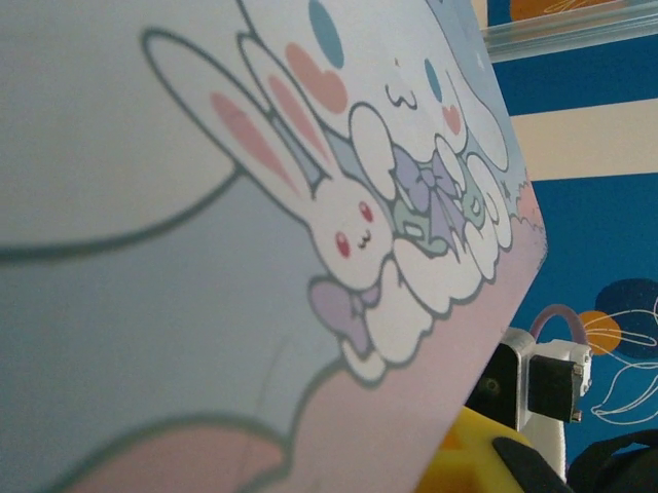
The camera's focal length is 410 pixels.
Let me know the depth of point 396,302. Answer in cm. 6.5 cm
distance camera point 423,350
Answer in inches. 2.6 in
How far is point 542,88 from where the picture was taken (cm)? 64.2 cm
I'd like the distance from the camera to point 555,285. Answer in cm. 59.6 cm
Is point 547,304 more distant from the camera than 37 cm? Yes
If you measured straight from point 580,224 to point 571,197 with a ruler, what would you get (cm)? 4.3 cm
